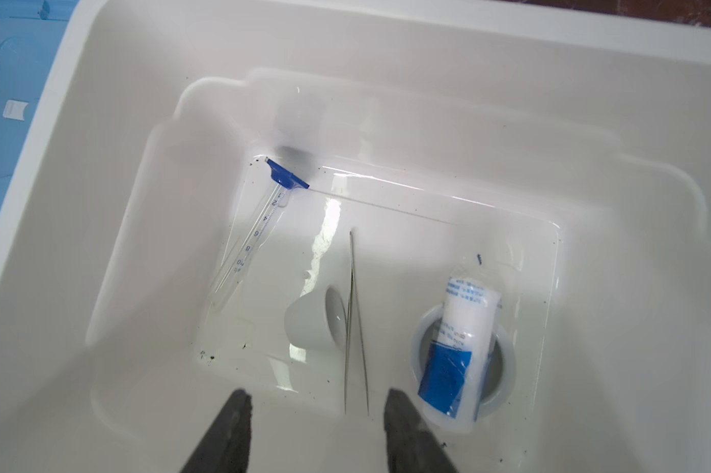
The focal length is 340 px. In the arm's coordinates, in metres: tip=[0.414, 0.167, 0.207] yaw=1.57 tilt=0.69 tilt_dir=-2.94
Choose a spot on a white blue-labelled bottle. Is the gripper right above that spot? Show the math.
White blue-labelled bottle: pixel (457, 340)
Spot straight below the gripper: (350, 327)
Gap right in the picture ~ 0.068 m
Gap up in the picture ~ -0.001 m
Picture right, in the arm's axes = (cos(yaw), sin(yaw)) = (cos(1.57), sin(1.57)) = (0.001, 1.000)
Picture up, in the arm's axes = (-sin(yaw), cos(yaw)) = (-1.000, 0.001)
Move = gap right * picture right + gap up * picture up = 0.068 * (0.001, 1.000) + (-0.001) * (-1.000, 0.001) = (0.001, 0.068) m
New position = tip + move = (0.414, 0.167) + (0.001, 0.068) = (0.415, 0.235) m
Distance to move = sqrt(0.001**2 + 0.068**2) = 0.068 m
Lined up (within 0.02 m)? 0.068 >= 0.02, so no
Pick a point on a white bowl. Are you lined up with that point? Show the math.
White bowl: pixel (506, 350)
Spot straight below the gripper: (350, 327)
Gap right in the picture ~ 0.105 m
Gap up in the picture ~ -0.010 m
Picture right, in the arm's axes = (cos(yaw), sin(yaw)) = (cos(1.57), sin(1.57)) = (0.001, 1.000)
Picture up, in the arm's axes = (-sin(yaw), cos(yaw)) = (-1.000, 0.001)
Move = gap right * picture right + gap up * picture up = 0.105 * (0.001, 1.000) + (-0.010) * (-1.000, 0.001) = (0.010, 0.105) m
New position = tip + move = (0.414, 0.167) + (0.010, 0.105) = (0.424, 0.272) m
Distance to move = sqrt(0.010**2 + 0.105**2) = 0.105 m
Lined up (within 0.02 m)? 0.105 >= 0.02, so no
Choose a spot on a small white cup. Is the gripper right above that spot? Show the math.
Small white cup: pixel (315, 325)
Spot straight below the gripper: (350, 327)
Gap right in the picture ~ -0.023 m
Gap up in the picture ~ 0.004 m
Picture right, in the arm's axes = (cos(yaw), sin(yaw)) = (cos(1.57), sin(1.57)) = (0.001, 1.000)
Picture up, in the arm's axes = (-sin(yaw), cos(yaw)) = (-1.000, 0.001)
Move = gap right * picture right + gap up * picture up = -0.023 * (0.001, 1.000) + 0.004 * (-1.000, 0.001) = (-0.004, -0.023) m
New position = tip + move = (0.414, 0.167) + (-0.004, -0.023) = (0.410, 0.144) m
Distance to move = sqrt((-0.004)**2 + (-0.023)**2) = 0.023 m
Lined up (within 0.02 m)? 0.023 >= 0.02, so no
